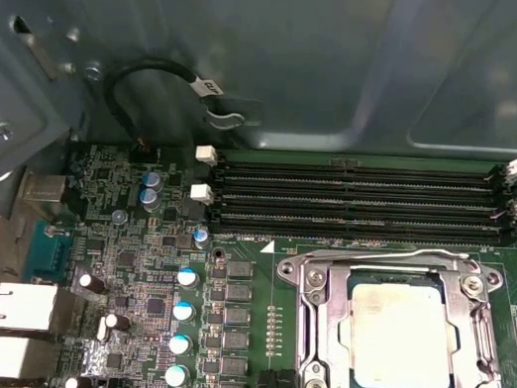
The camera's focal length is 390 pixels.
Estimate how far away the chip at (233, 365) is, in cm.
16.5
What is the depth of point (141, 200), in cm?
18.6
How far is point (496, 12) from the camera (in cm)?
12.5
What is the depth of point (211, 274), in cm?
18.1
